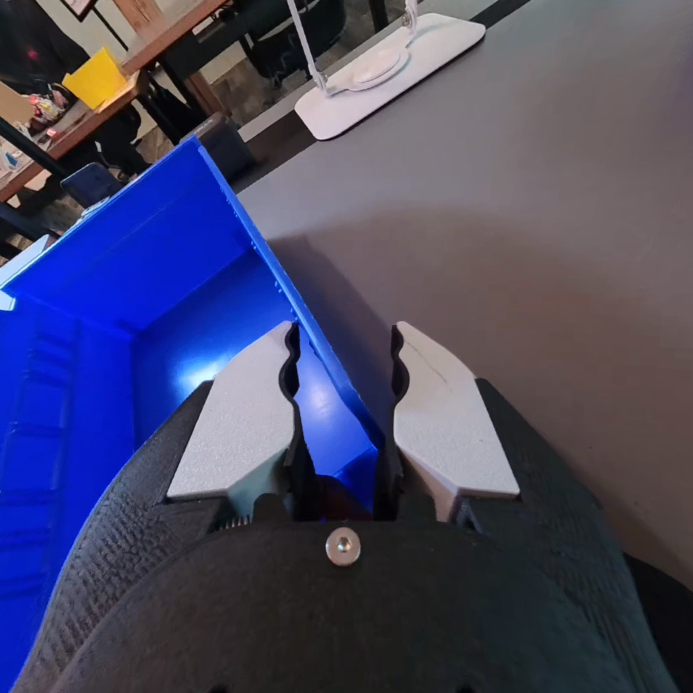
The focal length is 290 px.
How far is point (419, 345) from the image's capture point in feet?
0.354

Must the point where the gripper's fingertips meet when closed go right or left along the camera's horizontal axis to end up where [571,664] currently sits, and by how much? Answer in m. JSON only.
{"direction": "right", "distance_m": 0.030}

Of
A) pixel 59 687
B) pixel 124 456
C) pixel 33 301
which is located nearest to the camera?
pixel 59 687

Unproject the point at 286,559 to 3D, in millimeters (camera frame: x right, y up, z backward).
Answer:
(-10, -35, -48)

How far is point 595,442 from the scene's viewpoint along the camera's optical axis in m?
0.137

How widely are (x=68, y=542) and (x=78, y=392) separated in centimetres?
11.3

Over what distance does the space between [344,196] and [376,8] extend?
1904 mm

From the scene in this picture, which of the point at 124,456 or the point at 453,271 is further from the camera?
the point at 124,456

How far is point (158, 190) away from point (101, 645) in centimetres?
29.9

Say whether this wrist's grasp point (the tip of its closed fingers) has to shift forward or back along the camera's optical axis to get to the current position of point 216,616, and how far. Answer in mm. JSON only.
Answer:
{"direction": "back", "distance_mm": 102}

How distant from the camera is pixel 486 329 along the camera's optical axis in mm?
180

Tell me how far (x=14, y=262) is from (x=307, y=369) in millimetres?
662

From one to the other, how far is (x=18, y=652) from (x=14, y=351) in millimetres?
186

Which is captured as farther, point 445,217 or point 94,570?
point 445,217

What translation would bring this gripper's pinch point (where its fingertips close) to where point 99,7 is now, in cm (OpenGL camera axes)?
(-153.4, 209.6, -166.2)

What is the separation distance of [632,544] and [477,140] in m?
0.299

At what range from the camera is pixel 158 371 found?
279mm

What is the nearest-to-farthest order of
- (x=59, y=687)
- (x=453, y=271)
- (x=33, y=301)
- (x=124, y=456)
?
(x=59, y=687), (x=453, y=271), (x=124, y=456), (x=33, y=301)

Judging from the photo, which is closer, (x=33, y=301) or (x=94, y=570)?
(x=94, y=570)

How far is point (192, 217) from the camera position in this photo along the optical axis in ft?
0.895

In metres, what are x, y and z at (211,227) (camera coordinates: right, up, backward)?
(-0.132, 0.116, -0.285)

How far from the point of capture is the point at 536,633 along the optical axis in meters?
0.040

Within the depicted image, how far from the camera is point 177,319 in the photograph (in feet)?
1.006

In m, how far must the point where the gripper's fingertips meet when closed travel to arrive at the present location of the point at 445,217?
0.153

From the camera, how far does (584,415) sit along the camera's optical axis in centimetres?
14.2

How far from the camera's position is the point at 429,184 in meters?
0.257

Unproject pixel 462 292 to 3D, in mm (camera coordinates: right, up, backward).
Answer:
(79, 37, -198)
